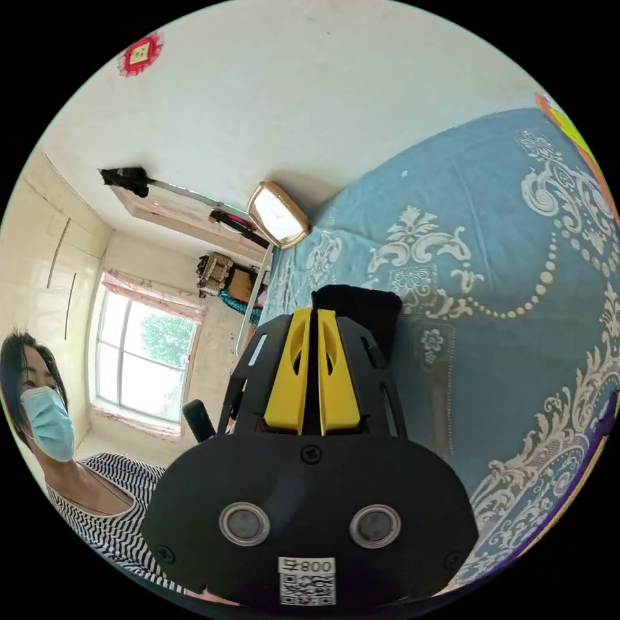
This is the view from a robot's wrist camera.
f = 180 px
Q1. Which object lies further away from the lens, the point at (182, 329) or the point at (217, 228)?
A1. The point at (182, 329) lies farther out.

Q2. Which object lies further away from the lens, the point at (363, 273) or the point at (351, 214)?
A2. The point at (351, 214) lies farther out.

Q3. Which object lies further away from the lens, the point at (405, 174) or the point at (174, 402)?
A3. The point at (174, 402) lies farther out.

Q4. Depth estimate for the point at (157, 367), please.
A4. Approximately 3.17 meters.

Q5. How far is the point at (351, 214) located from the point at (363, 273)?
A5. Somewhere around 0.34 meters.

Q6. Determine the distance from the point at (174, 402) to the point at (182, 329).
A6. Around 1.88 meters, point to point.

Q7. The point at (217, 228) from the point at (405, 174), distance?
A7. Looks like 2.29 meters.

